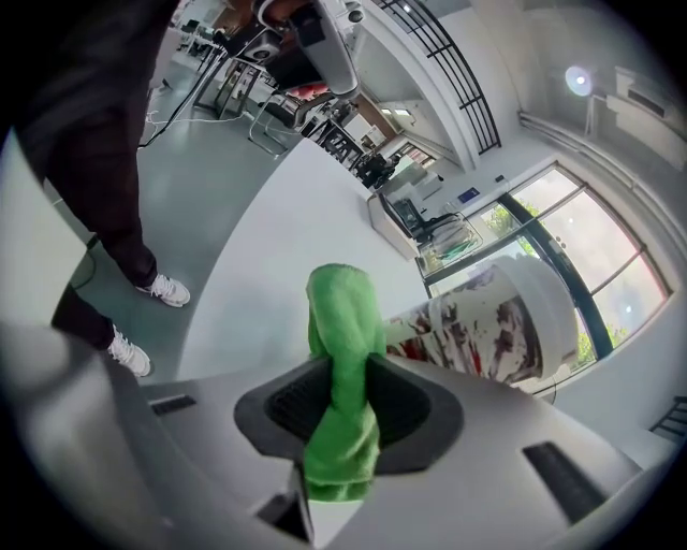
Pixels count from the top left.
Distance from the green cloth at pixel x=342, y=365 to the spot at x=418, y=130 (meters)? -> 6.93 meters.
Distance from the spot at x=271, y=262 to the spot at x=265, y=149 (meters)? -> 2.16 meters.
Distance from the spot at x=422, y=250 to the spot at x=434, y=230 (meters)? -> 0.91 meters.
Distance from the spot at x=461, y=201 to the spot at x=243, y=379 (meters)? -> 4.26 meters.
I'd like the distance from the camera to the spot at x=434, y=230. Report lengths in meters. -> 2.94 meters.
